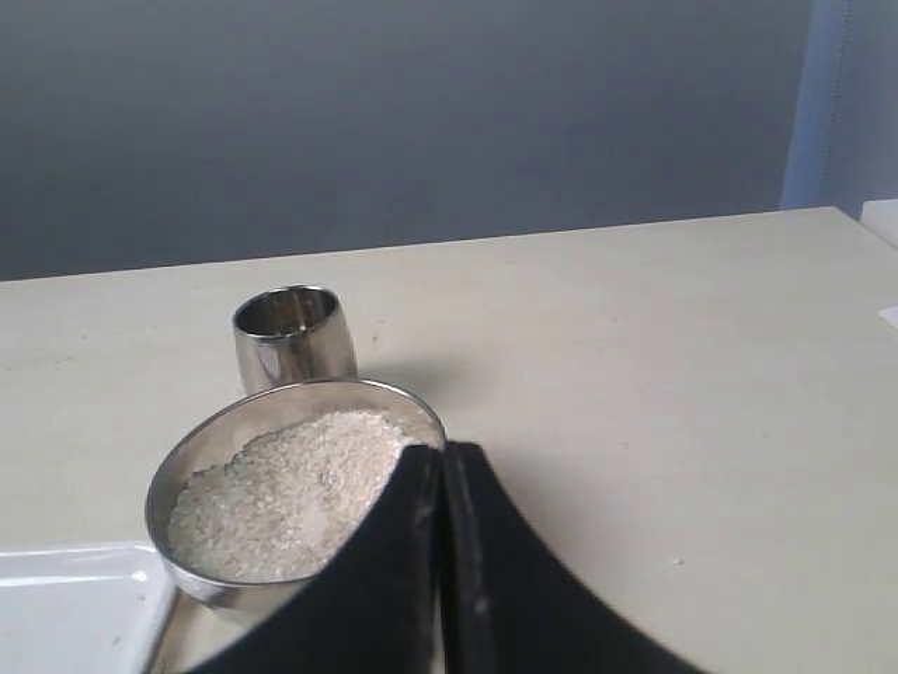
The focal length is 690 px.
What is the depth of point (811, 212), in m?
0.681
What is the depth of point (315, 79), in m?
0.835
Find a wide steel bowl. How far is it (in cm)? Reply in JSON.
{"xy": [188, 472], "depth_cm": 34.4}
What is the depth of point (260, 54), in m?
0.815
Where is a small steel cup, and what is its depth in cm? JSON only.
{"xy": [291, 339], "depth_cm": 41.1}
